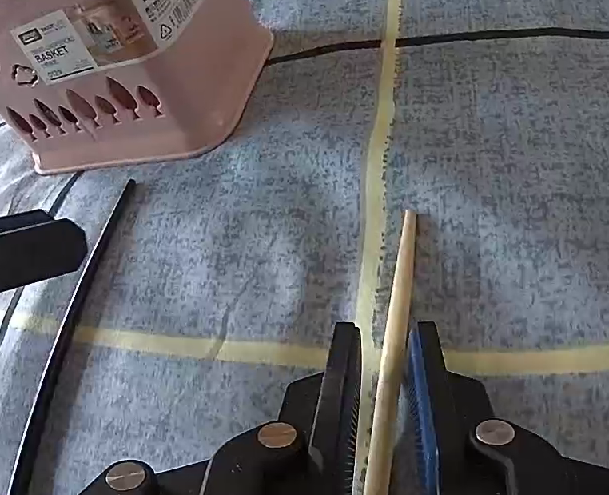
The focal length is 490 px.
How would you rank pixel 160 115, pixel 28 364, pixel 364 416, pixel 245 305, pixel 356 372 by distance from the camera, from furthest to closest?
pixel 160 115 > pixel 28 364 > pixel 245 305 > pixel 364 416 > pixel 356 372

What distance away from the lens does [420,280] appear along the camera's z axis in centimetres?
14.5

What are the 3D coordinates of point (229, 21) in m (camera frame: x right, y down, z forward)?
(-0.040, -0.109, 0.222)

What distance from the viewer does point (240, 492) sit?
0.223ft

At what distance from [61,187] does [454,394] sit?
23.3 centimetres

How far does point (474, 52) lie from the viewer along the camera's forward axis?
0.198 m

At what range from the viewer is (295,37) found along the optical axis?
0.819ft

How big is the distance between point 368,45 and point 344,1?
53 mm

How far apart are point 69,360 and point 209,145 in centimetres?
11.2

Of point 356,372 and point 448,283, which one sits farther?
point 448,283

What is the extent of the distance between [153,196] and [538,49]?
0.182 metres

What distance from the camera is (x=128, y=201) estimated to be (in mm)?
216

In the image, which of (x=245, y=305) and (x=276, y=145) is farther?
(x=276, y=145)

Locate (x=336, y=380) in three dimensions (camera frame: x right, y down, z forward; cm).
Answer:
(0.6, 2.7, 9.6)

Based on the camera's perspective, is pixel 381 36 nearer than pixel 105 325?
No

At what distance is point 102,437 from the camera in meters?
0.152

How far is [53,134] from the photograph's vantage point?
9.51 inches

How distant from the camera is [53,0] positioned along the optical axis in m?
0.160

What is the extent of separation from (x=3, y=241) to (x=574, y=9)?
0.264m

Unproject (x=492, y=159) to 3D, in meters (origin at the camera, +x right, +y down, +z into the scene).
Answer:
(0.065, -0.030, 0.160)

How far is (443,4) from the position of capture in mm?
225

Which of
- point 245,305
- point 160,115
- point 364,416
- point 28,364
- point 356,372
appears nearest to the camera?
point 356,372

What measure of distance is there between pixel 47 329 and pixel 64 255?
50 millimetres
